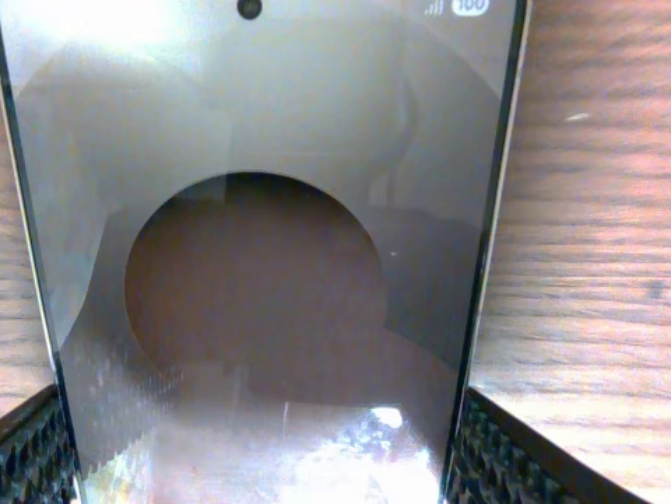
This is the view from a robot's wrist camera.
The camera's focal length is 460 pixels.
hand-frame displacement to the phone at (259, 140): left: 0 centimeters / up: 6 centimeters / forward: 0 centimeters
